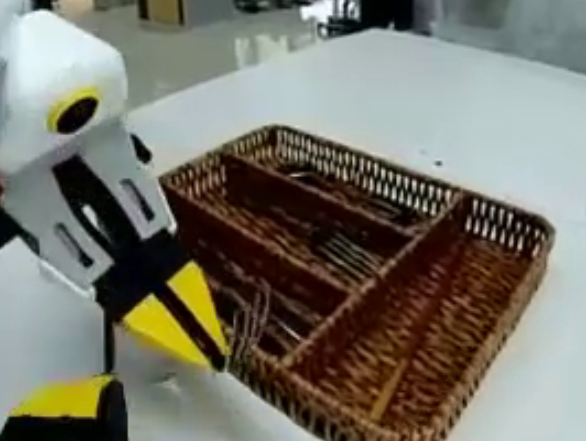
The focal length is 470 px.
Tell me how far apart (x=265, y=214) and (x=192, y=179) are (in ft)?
0.303

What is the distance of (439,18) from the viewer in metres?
1.916

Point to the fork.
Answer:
(243, 323)

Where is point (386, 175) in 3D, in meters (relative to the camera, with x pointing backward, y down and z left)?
(-0.474, -0.047, -0.097)

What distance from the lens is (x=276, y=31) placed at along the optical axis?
459.2 cm

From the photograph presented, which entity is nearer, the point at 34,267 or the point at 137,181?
the point at 137,181

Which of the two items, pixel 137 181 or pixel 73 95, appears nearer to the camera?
pixel 73 95

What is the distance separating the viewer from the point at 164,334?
0.219m

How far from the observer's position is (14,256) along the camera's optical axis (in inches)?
18.02

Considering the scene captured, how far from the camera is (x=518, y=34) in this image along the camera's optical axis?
1.095m

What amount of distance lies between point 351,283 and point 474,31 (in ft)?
5.974

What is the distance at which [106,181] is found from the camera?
0.227 meters

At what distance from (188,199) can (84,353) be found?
6.91 inches

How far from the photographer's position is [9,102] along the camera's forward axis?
157mm

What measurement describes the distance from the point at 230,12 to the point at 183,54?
1.464 m

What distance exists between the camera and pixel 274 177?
0.471 metres

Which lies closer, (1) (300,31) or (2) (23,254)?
(2) (23,254)

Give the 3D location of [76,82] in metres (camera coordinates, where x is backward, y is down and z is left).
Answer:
(-0.171, -0.053, 0.091)
